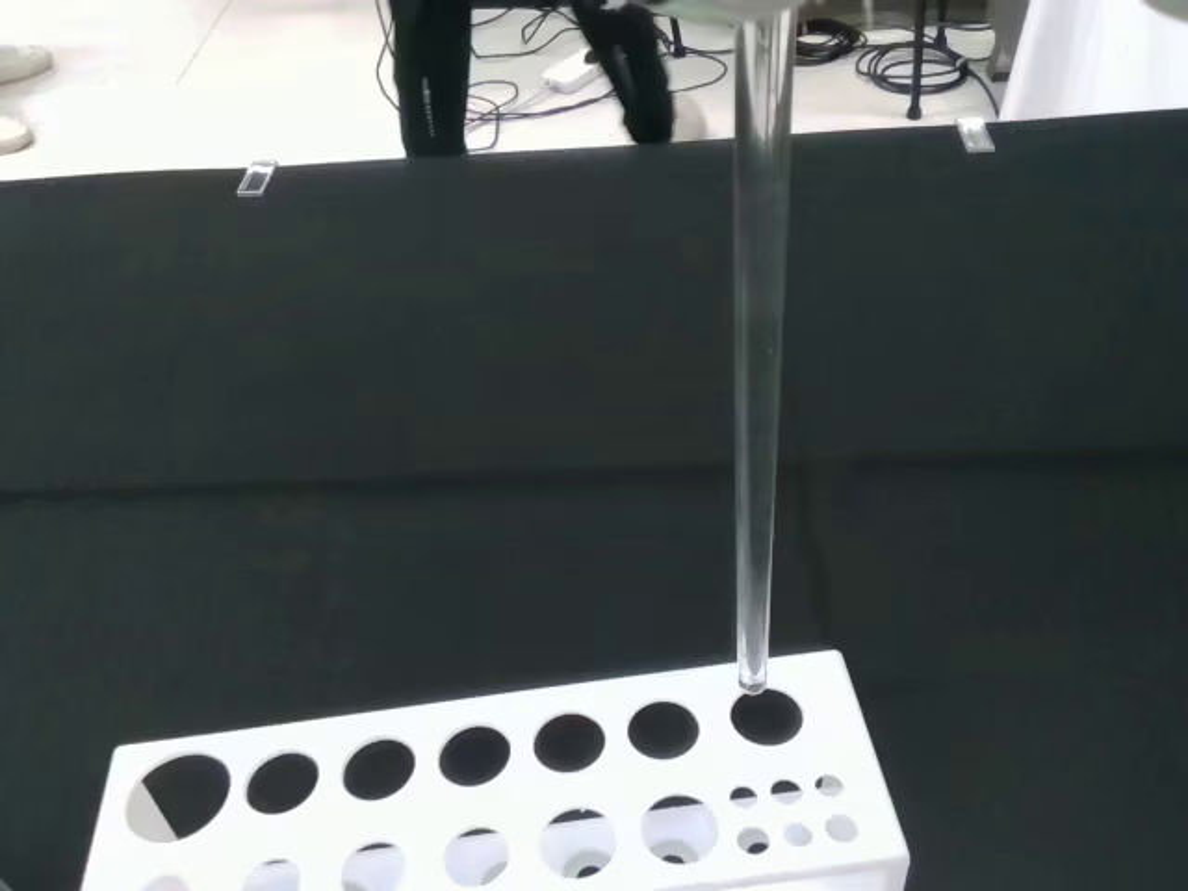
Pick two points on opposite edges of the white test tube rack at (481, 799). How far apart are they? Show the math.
Physical span ≈ 23.5 cm
Edges: (110, 770), (880, 770)
Span in the image = 880 - 110 = 770 px
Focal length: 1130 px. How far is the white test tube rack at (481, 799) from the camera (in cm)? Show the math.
Depth = focal length × physical span / span in the image = 1130 × 23.5 / 770 = 34.5 cm
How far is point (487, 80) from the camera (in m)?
2.82
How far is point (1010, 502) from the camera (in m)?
0.53
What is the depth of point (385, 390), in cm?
62.2
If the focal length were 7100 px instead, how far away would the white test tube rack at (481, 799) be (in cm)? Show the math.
Depth = focal length × physical span / span in the image = 7100 × 23.5 / 770 = 216.7 cm
